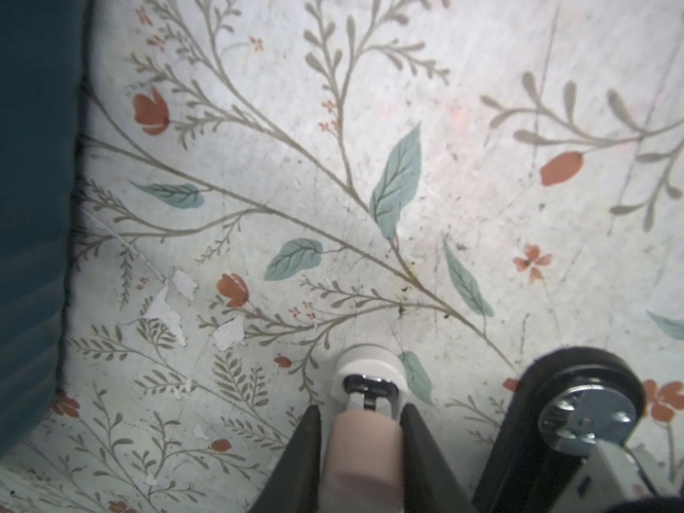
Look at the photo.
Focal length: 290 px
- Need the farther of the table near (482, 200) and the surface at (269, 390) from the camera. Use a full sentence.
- Comparing how far the table near (482, 200) and the surface at (269, 390) are from the camera, the farther is the surface at (269, 390).
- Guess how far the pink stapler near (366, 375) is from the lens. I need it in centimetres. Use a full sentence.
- Looking through the camera, the pink stapler near (366, 375) is about 9.8 cm away.
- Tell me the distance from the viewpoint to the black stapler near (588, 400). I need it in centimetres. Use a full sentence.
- The z-distance from the camera to the black stapler near (588, 400) is 8.7 cm.
